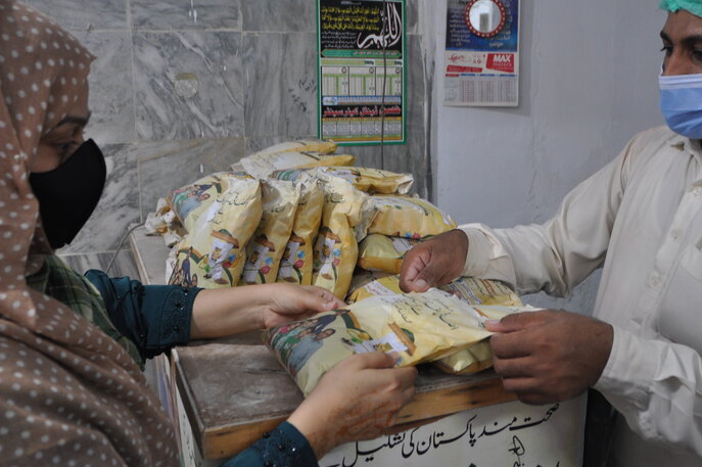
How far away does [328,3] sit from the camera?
266 cm

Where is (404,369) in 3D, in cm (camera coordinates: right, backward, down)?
(9, -99, 22)

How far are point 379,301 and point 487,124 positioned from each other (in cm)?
198

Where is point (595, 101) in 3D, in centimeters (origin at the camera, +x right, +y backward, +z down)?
(128, -317, -69)

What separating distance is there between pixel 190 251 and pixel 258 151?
1.13 metres

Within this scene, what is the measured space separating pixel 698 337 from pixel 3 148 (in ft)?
4.01

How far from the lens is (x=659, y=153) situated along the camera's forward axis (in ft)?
4.74

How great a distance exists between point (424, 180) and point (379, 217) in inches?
47.6

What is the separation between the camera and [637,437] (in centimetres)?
126

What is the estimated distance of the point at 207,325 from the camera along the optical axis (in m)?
1.31

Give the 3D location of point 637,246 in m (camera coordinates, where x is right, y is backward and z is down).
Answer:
(0.65, -1.37, 0.03)

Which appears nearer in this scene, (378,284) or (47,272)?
(47,272)

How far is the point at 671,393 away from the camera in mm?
999

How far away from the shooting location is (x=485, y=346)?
107 centimetres

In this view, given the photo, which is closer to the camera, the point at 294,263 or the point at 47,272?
the point at 47,272

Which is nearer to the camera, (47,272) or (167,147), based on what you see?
(47,272)

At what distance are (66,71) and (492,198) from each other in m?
2.46

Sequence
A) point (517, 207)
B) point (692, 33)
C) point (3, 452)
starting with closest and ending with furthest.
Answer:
1. point (3, 452)
2. point (692, 33)
3. point (517, 207)

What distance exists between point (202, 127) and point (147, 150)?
245 mm

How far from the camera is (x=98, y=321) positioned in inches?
41.6

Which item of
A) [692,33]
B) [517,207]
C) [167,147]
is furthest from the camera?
[517,207]

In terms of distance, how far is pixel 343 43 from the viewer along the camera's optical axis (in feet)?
8.90

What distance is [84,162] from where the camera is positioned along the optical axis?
98cm
